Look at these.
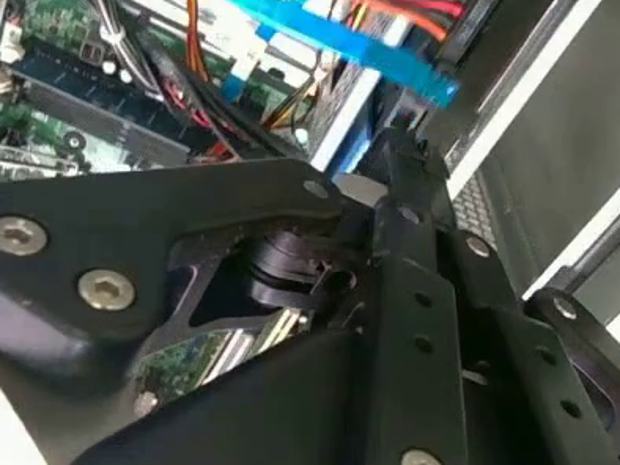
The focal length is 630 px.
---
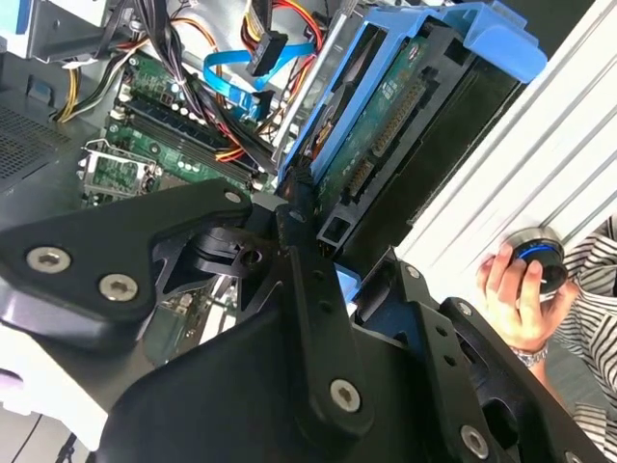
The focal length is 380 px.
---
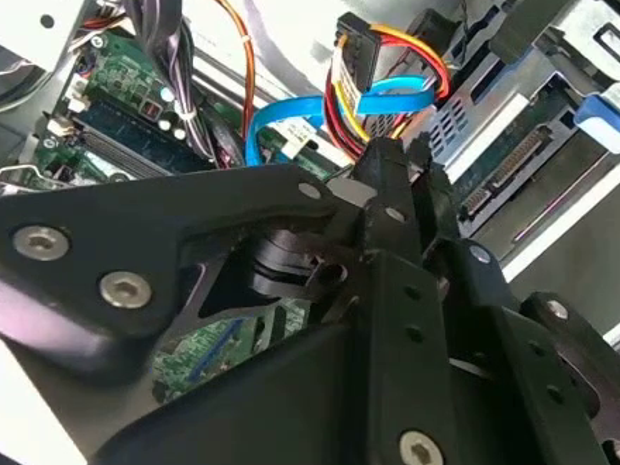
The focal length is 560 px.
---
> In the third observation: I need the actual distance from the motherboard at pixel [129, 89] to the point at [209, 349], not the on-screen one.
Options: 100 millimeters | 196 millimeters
196 millimeters
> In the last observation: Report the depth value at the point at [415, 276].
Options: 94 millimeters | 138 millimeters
94 millimeters
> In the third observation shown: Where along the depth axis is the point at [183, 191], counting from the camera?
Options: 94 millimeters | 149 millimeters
94 millimeters
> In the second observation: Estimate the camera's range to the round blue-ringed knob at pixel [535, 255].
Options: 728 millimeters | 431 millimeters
431 millimeters
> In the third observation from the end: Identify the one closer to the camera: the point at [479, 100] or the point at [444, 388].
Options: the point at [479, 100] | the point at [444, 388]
the point at [444, 388]
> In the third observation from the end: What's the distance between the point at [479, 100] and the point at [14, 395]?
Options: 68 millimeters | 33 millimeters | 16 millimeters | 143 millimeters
143 millimeters
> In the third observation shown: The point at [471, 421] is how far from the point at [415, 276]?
25 millimeters
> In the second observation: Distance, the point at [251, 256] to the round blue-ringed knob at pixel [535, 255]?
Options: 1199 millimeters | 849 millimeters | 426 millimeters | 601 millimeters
426 millimeters
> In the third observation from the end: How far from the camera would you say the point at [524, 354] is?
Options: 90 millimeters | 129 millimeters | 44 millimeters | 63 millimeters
90 millimeters
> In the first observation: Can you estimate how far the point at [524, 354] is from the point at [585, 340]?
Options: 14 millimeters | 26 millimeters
26 millimeters
